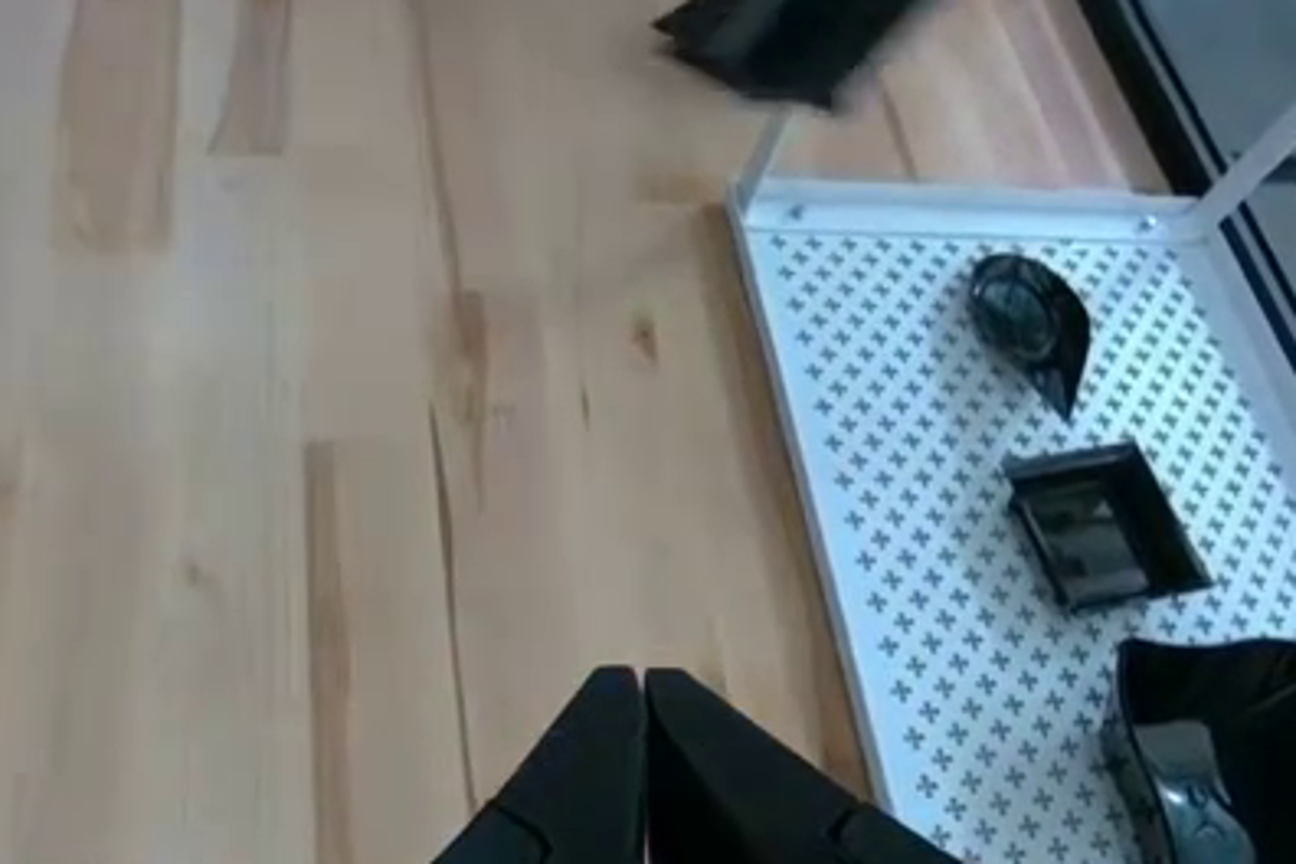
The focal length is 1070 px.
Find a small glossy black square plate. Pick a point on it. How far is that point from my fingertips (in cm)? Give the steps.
Where the fingertips would meet: at (664, 731), depth ≈ 10.9 cm
Small glossy black square plate: at (1111, 544), depth ≈ 38.6 cm
Forward = object depth - fingertip depth = 38.6 - 10.9 = 27.7 cm
Right of the fingertips ≈ 19.0 cm
Down from the fingertips ≈ -2.0 cm
Straight-line distance = sqrt(forward^2 + right^2 + down^2) = sqrt(27.7^2 + 19.0^2 + (-2.0)^2) = 33.6 cm
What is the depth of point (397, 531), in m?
0.348
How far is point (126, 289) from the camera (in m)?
0.371
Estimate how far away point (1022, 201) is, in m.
0.466
